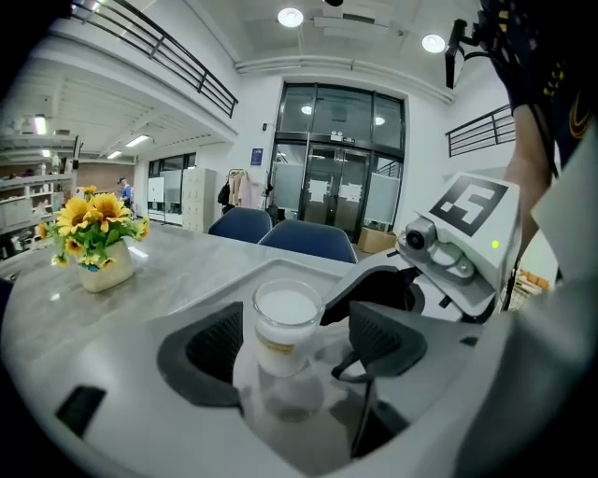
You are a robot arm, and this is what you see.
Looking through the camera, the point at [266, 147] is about 3.18 m away.
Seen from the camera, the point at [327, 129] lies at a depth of 3.22 m.
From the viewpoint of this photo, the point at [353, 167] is 3.34 m away.
